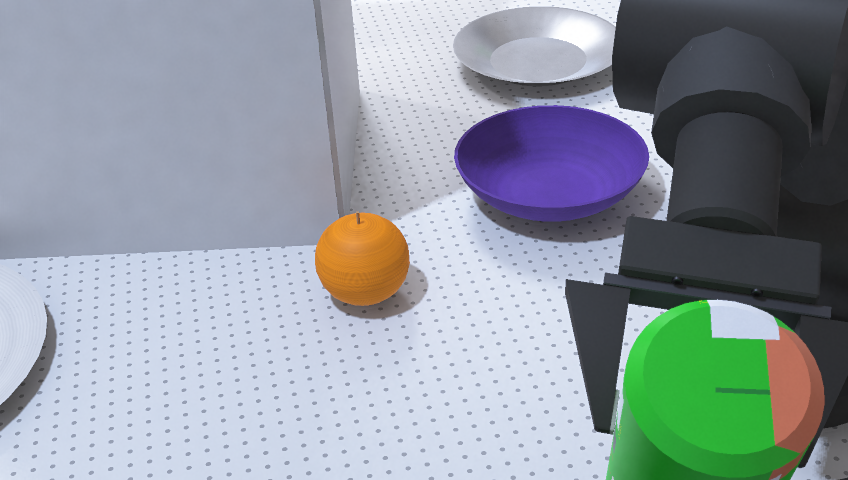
Query: Estimate depth: the bowl located at x=551, y=161. (in cm)
Result: 101.9
Query: does the point at x=199, y=183 sit further than 60 cm away from the lens
Write 1 for yes and 0 for no.
Result: 1
Query: Tell me the distance between the camera and the plate located at x=536, y=45. (in cm)
Result: 120.9
